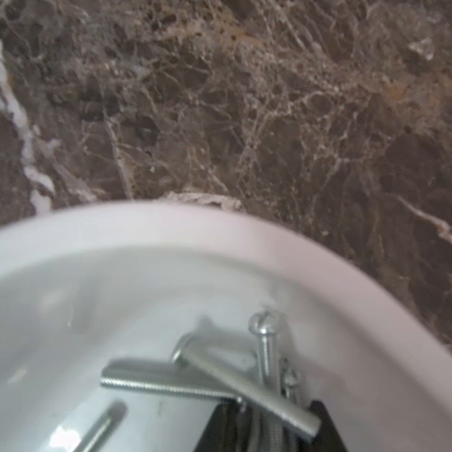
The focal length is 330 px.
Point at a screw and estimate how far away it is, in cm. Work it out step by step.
Position in the image: (299, 419)
Edge pixels: (178, 346), (318, 431)
Apparent span = sqrt((318 - 178)**2 + (431 - 346)**2) = 164 px
Physical span ~ 4.6 cm
Depth = focal length * physical span / apparent span = 330 * 4.6 / 164 = 9.3 cm
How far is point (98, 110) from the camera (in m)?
0.11
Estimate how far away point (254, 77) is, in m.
0.12
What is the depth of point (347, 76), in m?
0.12
